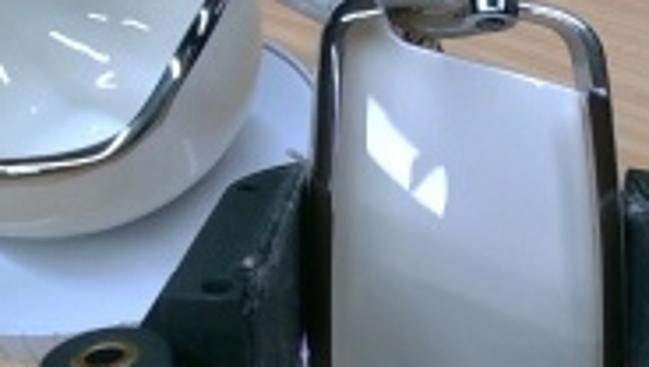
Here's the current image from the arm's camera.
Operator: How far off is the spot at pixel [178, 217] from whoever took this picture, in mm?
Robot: 270 millimeters
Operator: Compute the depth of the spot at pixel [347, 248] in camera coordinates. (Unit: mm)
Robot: 95 millimeters
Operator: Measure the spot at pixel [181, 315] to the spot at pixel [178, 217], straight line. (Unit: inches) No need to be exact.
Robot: 8 inches
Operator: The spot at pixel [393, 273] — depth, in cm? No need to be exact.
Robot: 9 centimeters
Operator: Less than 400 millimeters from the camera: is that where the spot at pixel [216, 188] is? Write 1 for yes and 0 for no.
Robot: 1
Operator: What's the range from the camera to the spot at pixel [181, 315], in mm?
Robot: 74 millimeters
